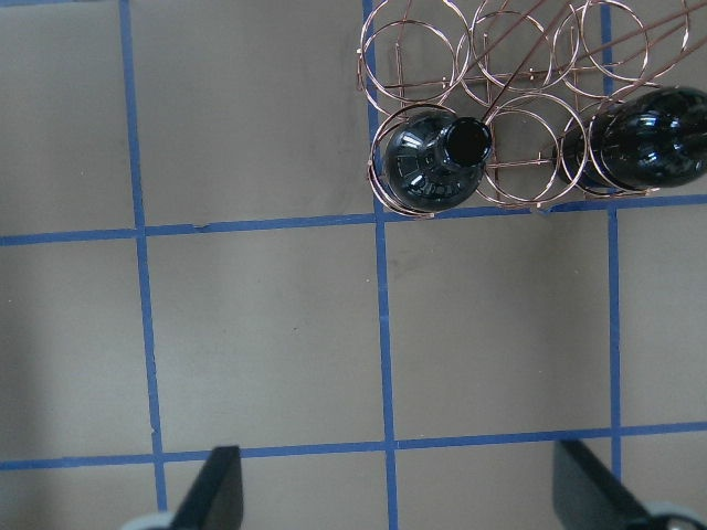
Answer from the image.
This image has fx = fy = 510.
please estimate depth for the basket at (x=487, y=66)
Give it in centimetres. About 51.3 cm from the camera.
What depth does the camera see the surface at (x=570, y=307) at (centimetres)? The depth is 53.0 cm.
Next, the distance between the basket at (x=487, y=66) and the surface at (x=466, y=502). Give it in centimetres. Just about 45.6 cm.
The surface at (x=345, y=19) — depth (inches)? About 20.0 in from the camera.
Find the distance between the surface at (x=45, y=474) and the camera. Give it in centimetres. The surface at (x=45, y=474) sits about 54.2 cm away.
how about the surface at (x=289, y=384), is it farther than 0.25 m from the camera yep
